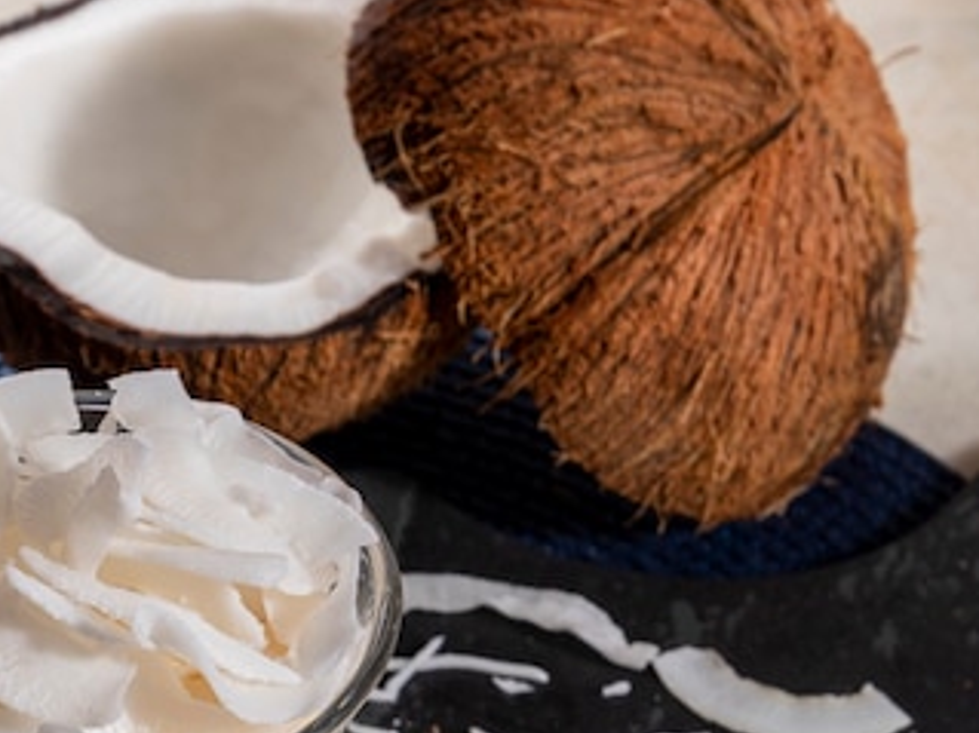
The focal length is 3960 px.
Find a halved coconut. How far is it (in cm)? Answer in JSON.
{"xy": [176, 194], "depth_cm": 71.5}
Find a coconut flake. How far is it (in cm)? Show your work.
Position in the image: (777, 703)
Edge pixels: (655, 670), (900, 731)
Size in the image = √((900 - 655)² + (731 - 670)²) = 252 px
Actual size ≈ 3.9 cm
Distance from the camera = focal length · actual size / size in the image = 3960 · 3.9 / 252 = 61.3 cm
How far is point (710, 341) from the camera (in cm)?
63.8
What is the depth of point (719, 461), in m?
0.652
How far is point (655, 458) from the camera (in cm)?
65.3
